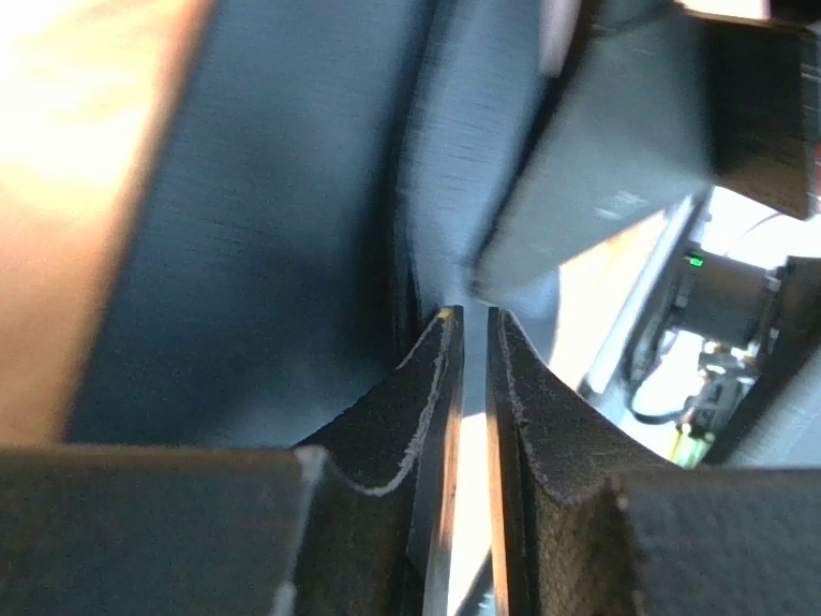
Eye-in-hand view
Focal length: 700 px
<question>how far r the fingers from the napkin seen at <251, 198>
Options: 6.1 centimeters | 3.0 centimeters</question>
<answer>6.1 centimeters</answer>
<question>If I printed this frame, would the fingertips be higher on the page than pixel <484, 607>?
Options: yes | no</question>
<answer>yes</answer>
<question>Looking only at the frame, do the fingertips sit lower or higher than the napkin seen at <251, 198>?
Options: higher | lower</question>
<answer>lower</answer>
